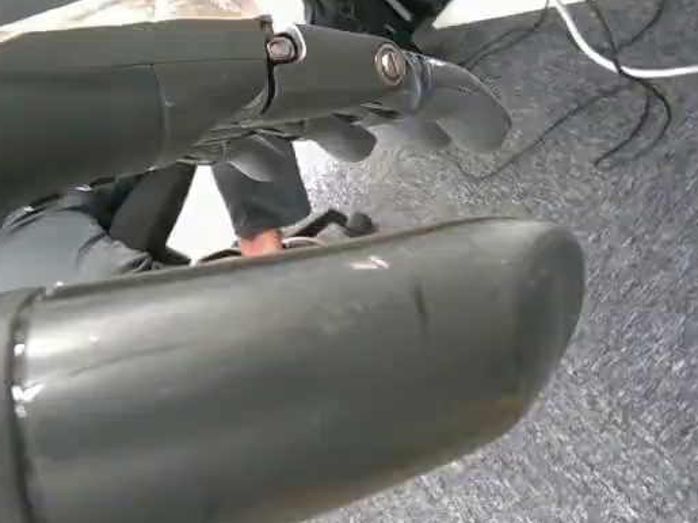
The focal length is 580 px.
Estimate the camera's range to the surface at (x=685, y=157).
686 millimeters

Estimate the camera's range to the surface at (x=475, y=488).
669 millimeters

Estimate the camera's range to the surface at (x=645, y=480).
544 millimeters

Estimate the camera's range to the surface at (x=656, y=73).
768 millimeters

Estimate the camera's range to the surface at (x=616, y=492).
557 millimeters

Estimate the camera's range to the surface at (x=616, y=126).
785 millimeters

